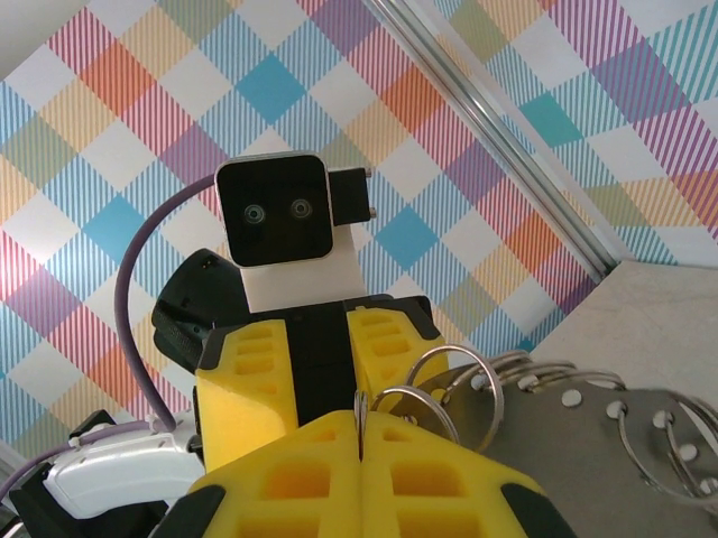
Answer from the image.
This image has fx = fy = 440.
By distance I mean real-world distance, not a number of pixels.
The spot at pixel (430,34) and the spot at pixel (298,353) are 28.9 in apart.
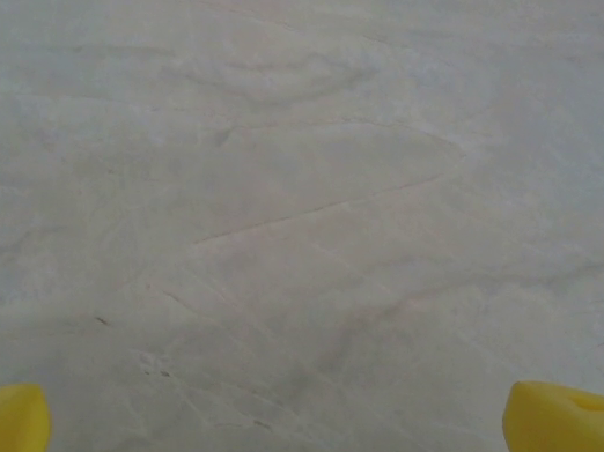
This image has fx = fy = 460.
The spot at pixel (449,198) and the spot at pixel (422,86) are 2.7 in apart.
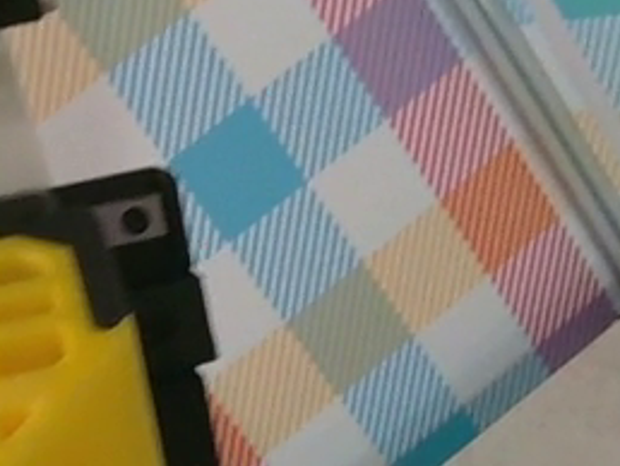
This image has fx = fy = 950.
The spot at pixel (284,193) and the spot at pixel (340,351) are 6.0 in apart.
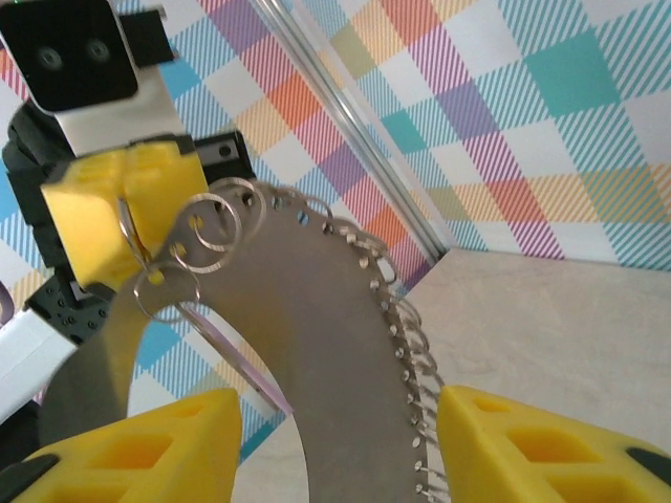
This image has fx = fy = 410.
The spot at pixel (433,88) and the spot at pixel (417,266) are 18.2 in apart.
